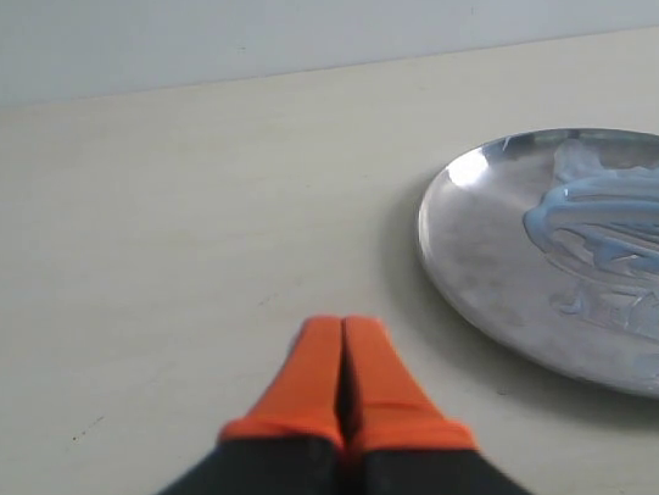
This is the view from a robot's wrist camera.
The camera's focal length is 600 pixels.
| pixel (52, 98) to pixel (296, 394) dist (cm) | 63 |
| pixel (52, 98) distance from viewpoint (cm) | 62 |
| camera-to-pixel (553, 99) distance (cm) | 54 |
| viewer distance to pixel (205, 129) (cm) | 55 |
| pixel (296, 394) depth from viewpoint (cm) | 9 |
